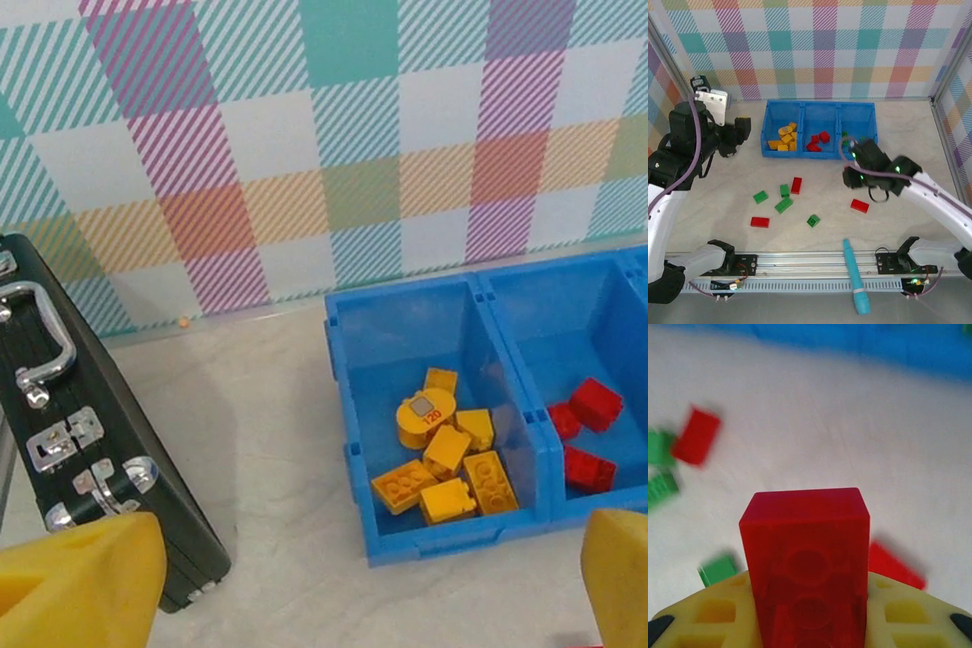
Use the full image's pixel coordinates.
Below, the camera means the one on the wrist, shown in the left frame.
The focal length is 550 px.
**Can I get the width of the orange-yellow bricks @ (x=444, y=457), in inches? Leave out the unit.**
1.3

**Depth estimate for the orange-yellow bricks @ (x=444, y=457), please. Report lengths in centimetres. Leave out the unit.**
50.4

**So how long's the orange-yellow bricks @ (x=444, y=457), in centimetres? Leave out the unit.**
4.9

